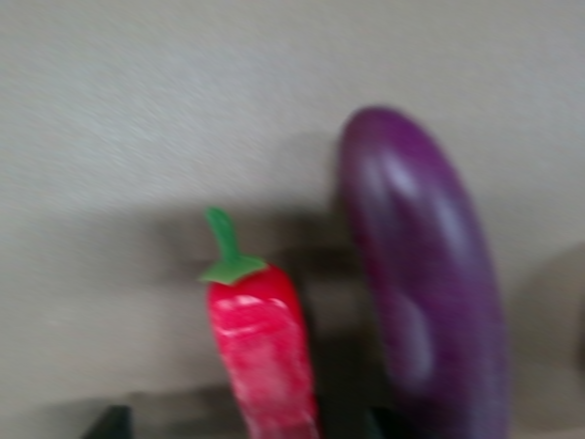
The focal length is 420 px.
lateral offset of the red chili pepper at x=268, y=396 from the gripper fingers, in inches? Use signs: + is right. 0.3
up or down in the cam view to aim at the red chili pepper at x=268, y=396 up
